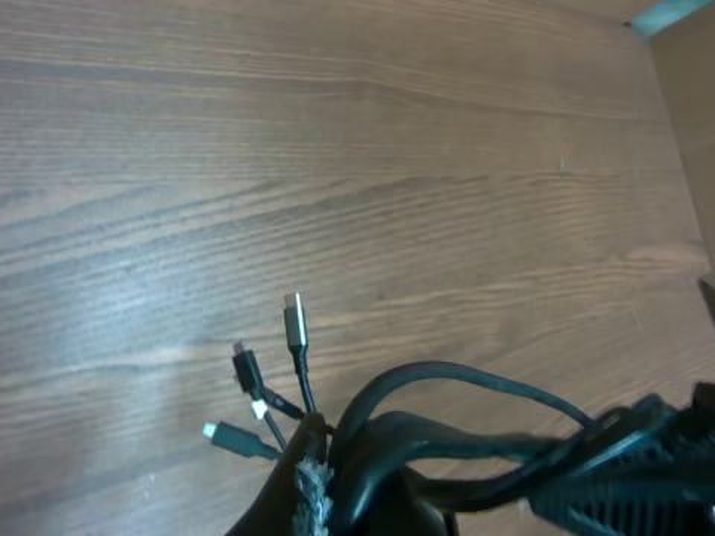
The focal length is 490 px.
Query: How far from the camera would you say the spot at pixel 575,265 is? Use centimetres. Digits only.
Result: 62.3
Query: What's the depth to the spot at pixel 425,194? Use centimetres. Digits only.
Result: 50.7
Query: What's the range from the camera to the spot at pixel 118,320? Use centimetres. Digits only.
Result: 32.9
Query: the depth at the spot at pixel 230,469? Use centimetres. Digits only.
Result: 35.0
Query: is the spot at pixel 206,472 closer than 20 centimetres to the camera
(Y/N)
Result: N
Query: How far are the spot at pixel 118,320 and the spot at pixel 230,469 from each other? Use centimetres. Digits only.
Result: 13.4
